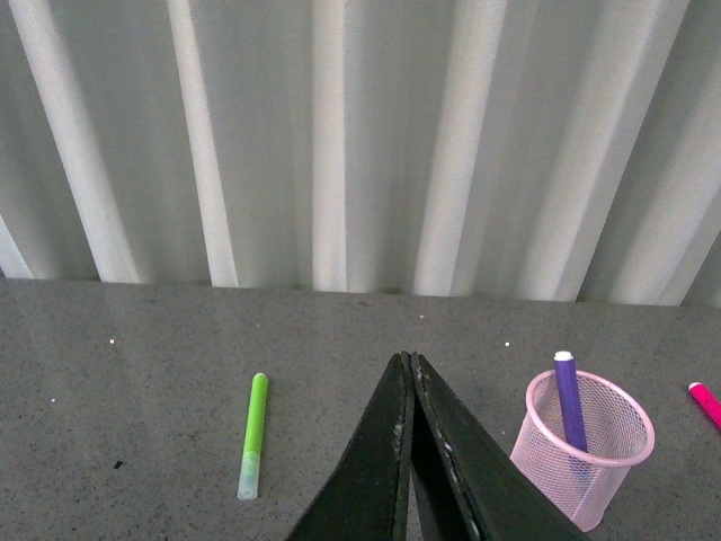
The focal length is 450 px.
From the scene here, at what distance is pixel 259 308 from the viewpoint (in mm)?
594

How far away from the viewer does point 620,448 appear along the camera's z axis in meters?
0.355

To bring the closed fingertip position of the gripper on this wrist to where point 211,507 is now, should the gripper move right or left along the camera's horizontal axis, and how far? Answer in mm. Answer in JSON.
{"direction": "left", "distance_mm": 128}

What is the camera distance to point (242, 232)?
0.590 metres

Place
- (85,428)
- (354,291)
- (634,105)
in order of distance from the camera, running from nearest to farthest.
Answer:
1. (85,428)
2. (634,105)
3. (354,291)

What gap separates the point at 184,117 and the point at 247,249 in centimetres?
18.0

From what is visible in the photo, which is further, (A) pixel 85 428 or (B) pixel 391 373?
(A) pixel 85 428

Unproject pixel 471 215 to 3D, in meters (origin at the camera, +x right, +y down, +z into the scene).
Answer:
(0.142, -0.078, 0.575)

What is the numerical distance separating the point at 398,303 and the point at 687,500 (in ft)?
1.200

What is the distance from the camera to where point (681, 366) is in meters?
0.540

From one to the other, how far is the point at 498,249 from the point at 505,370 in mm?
200

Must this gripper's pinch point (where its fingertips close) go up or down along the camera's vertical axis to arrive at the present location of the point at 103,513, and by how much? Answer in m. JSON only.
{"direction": "down", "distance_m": 0.163}

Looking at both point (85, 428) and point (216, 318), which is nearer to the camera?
point (85, 428)

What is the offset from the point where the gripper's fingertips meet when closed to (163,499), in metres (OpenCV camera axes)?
(-0.168, 0.159, 0.258)

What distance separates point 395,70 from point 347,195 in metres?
0.150

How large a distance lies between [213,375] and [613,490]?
382 millimetres

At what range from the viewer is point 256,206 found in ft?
1.927

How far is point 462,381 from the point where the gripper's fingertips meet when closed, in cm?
42.1

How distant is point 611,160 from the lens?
20.77 inches

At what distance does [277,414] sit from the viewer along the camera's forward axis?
443mm

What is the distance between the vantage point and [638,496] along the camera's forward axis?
1.269ft

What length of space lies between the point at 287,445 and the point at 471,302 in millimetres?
338

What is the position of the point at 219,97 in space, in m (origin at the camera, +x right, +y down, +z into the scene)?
(-0.154, -0.195, 0.487)

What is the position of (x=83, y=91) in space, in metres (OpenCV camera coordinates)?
(-0.302, -0.201, 0.485)

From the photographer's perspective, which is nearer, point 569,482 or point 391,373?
point 391,373

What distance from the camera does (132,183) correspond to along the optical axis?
1.856ft

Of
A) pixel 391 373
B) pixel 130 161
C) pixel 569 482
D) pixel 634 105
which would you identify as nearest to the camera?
pixel 391 373
